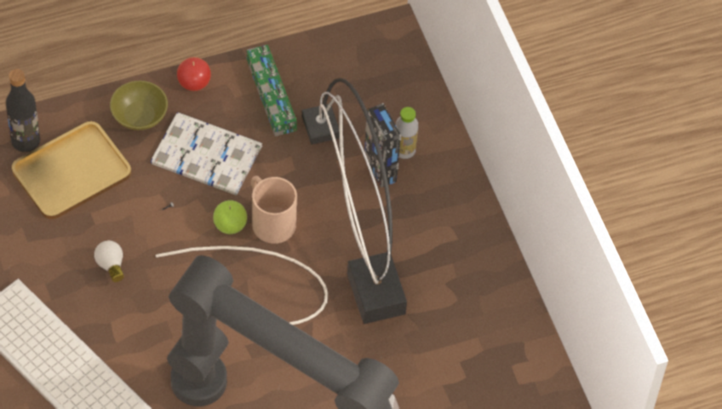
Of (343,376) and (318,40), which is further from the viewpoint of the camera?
(318,40)

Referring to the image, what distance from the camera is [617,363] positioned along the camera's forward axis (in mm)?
4563

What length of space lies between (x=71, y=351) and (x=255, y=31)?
1420 mm

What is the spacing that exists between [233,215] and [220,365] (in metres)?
0.33

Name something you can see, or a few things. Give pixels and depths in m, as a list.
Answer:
- box (386, 144): 4.923 m
- tray (71, 169): 5.048 m

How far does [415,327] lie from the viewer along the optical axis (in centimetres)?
488.7

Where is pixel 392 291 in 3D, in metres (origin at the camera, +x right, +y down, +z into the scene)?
(0.061, 0.171, 4.865)

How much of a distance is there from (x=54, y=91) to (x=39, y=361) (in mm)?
1238

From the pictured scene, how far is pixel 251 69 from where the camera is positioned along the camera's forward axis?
16.999ft

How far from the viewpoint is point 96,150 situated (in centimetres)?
507.6

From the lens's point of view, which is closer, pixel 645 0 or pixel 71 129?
pixel 71 129

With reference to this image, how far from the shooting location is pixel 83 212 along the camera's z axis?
4999 millimetres

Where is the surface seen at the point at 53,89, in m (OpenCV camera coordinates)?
(-0.731, -0.274, 5.893)

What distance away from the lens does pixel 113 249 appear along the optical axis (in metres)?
4.89

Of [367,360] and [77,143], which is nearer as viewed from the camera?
[367,360]

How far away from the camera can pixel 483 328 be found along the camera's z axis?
16.048ft

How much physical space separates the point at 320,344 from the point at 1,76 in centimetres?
174.7

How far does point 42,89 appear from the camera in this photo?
5.89 m
